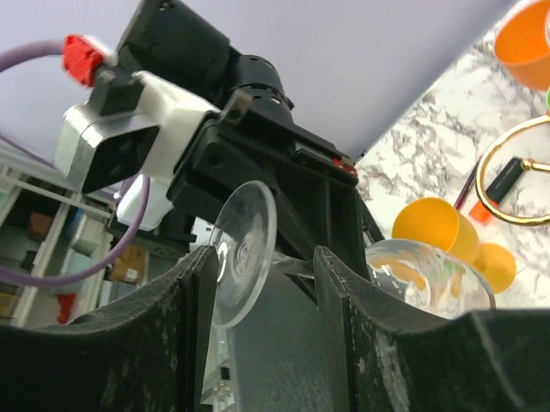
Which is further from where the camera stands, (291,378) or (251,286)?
(291,378)

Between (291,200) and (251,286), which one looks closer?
(251,286)

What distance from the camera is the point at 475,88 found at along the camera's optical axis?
1.949ft

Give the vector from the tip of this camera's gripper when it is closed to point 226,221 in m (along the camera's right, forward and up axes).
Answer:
(-0.020, 0.024, 0.013)

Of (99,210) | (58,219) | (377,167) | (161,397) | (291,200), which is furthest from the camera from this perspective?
(99,210)

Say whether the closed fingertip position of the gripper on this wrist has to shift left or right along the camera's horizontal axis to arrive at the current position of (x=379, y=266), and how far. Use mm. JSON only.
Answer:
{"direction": "right", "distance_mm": 69}

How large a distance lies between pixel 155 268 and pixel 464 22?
210.5 centimetres

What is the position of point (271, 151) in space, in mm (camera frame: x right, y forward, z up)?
(-3, 181, 31)

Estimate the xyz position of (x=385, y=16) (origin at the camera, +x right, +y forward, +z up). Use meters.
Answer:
(0.199, 0.614, 0.354)

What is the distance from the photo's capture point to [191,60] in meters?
0.22

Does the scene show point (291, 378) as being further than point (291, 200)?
Yes

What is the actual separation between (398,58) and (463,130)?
20.3cm

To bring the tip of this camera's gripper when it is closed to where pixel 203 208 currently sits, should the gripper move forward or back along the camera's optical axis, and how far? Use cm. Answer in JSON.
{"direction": "forward", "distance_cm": 3.7}

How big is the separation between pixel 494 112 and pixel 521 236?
22.0cm

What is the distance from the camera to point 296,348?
2.302 ft

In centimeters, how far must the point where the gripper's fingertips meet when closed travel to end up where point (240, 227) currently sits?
2.0

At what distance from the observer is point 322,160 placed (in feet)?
0.64

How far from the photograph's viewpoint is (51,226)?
211.6 centimetres

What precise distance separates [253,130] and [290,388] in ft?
2.08

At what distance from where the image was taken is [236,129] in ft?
0.58

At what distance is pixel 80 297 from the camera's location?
7.023ft

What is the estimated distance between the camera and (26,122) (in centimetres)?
60.2

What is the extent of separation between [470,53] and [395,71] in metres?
0.14

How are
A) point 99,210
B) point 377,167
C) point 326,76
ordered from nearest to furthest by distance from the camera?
point 326,76 < point 377,167 < point 99,210

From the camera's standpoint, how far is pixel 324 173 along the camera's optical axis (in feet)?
0.65

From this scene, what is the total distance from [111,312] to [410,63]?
2.467ft

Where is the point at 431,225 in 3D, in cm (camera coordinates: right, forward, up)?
(18.9, 41.1, -2.1)
